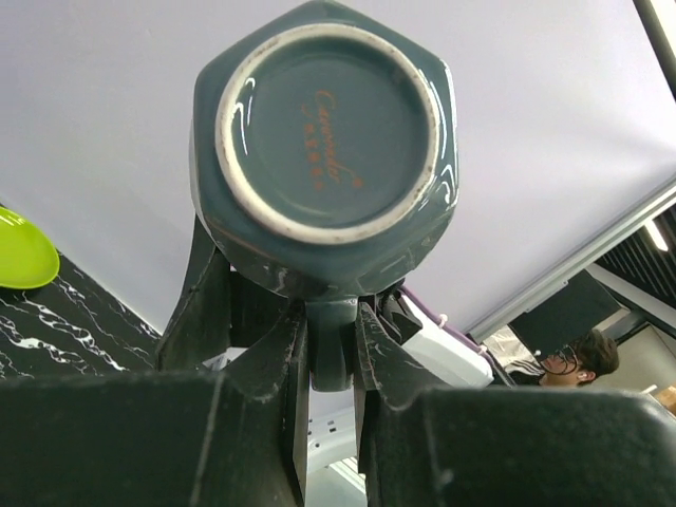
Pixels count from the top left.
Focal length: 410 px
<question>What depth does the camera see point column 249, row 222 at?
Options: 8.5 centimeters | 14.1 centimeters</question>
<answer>8.5 centimeters</answer>
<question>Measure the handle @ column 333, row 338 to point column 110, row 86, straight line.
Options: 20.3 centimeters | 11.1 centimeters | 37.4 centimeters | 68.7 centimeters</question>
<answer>68.7 centimeters</answer>
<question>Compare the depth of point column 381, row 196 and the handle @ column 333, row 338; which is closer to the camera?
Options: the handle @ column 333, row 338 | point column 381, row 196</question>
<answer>point column 381, row 196</answer>
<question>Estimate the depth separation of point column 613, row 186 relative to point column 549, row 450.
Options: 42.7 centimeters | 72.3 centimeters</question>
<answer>72.3 centimeters</answer>
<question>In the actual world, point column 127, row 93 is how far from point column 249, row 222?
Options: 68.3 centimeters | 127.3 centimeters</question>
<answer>68.3 centimeters</answer>
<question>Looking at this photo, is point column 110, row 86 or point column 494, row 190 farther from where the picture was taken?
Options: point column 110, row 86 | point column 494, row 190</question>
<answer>point column 494, row 190</answer>
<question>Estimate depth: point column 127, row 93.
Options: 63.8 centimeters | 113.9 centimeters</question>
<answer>63.8 centimeters</answer>
